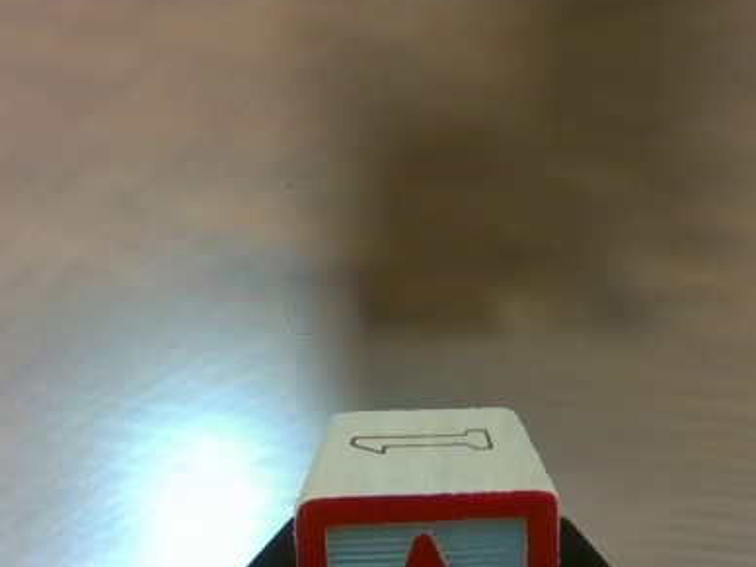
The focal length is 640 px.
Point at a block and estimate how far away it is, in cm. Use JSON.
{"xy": [427, 511], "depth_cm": 6.8}
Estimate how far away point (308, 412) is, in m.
0.140
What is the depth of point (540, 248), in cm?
13.9
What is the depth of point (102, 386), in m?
0.136
